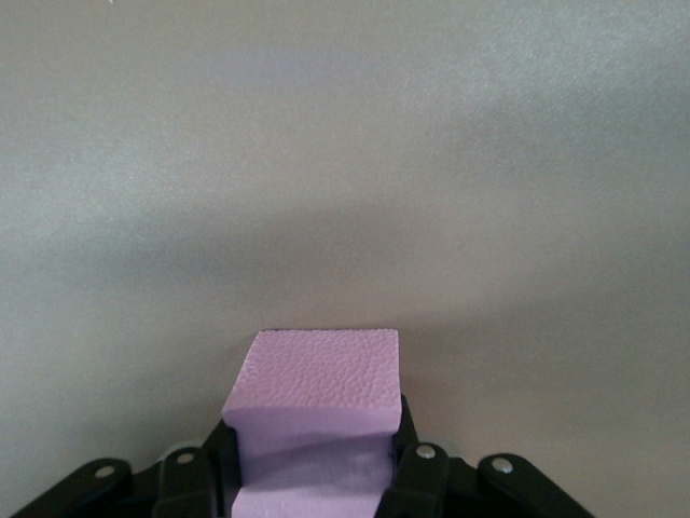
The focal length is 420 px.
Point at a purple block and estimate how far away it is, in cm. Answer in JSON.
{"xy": [313, 407], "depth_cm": 12.7}
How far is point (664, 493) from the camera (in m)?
0.189
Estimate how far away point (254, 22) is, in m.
0.154
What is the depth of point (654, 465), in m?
0.186
